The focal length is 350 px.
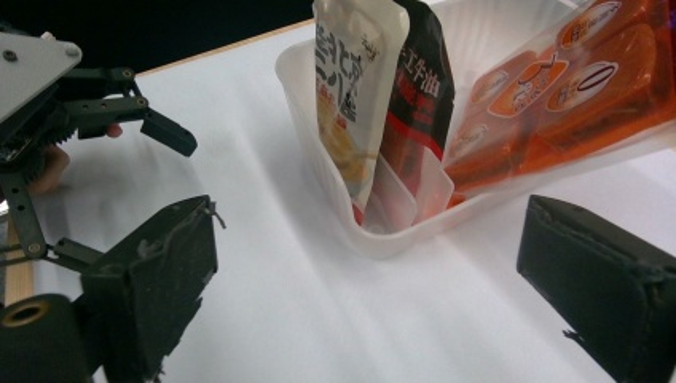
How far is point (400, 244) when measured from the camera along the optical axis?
0.231m

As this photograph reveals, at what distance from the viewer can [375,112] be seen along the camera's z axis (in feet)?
0.555

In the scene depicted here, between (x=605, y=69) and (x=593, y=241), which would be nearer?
(x=593, y=241)

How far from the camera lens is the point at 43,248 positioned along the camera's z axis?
0.635 ft

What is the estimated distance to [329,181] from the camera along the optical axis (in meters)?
0.220

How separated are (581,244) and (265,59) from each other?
37.1cm

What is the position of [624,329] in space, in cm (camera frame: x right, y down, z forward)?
(5.3, 2.5, 6.3)

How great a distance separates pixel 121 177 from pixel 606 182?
0.405 m

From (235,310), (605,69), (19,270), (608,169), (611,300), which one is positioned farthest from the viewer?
(608,169)

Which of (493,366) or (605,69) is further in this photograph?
(493,366)

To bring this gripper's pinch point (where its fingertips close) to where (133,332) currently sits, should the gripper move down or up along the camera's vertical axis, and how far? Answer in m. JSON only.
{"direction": "down", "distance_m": 0.018}

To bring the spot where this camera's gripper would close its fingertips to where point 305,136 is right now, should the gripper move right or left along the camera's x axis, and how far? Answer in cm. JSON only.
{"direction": "left", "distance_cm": 3.1}

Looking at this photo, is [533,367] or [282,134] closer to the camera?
[533,367]

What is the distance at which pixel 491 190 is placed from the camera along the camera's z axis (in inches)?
8.74

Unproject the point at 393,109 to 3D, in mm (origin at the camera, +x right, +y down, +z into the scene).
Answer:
(32, -46, 196)

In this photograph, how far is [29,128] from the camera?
0.665 ft

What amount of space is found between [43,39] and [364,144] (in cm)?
17.5

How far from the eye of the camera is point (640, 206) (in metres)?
0.268

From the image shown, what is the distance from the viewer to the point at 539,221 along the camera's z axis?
8.3 cm

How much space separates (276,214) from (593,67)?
0.225 meters

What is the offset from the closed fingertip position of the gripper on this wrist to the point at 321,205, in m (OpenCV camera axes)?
(-0.022, 0.005, 0.164)

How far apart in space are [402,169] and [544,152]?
0.081 m

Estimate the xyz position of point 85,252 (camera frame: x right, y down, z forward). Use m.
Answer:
(-0.147, 0.036, 0.200)

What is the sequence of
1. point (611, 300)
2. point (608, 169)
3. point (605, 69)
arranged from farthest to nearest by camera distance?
point (608, 169), point (605, 69), point (611, 300)

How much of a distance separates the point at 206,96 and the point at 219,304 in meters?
0.215

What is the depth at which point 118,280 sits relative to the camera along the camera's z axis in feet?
0.188

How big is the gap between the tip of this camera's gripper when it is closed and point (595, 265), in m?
0.062
